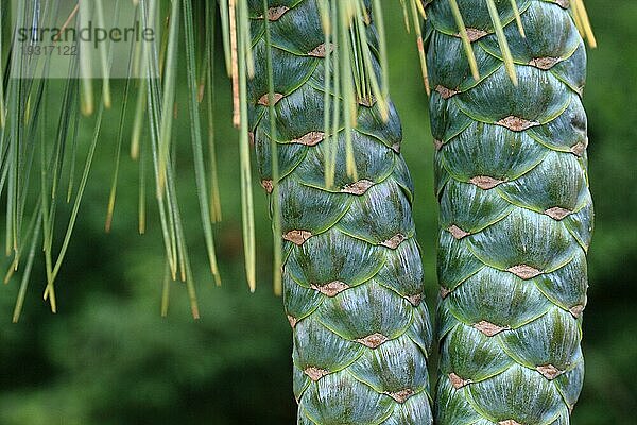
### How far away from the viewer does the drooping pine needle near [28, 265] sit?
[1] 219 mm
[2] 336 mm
2

